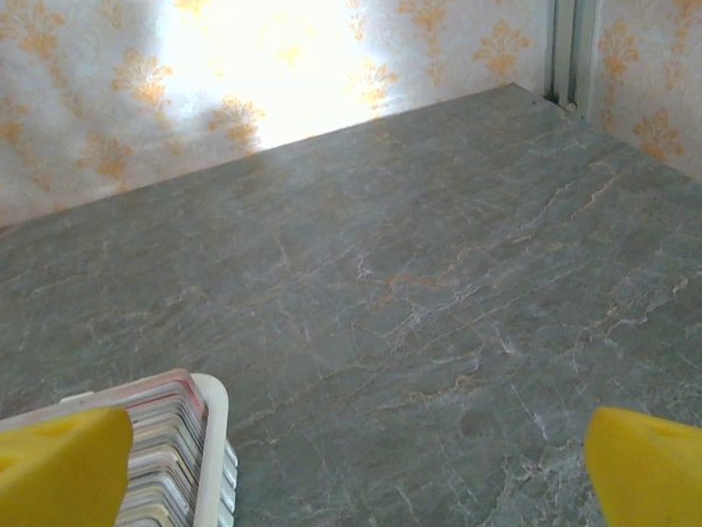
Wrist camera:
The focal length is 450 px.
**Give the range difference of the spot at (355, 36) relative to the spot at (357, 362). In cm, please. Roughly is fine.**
21 centimeters

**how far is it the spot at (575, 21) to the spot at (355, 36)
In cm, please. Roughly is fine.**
22 centimeters

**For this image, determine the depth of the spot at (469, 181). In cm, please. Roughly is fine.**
34 centimeters

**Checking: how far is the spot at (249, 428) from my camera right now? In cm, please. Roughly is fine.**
21 centimeters

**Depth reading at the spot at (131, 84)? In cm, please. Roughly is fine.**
43 centimeters

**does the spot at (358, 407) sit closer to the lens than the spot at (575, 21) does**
Yes

